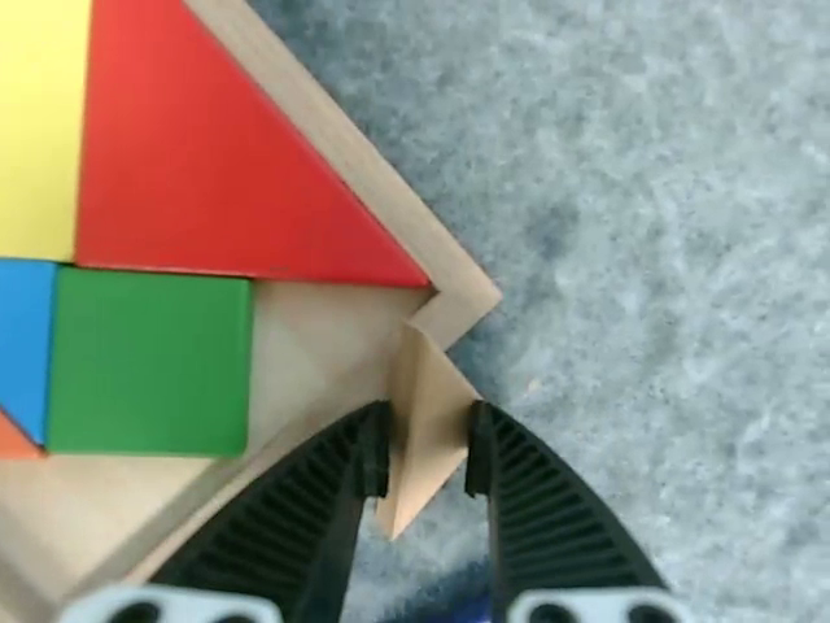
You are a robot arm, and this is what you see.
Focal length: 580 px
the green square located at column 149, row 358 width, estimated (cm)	4
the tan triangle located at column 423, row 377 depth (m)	0.11
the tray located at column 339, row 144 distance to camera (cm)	12
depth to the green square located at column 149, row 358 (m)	0.11
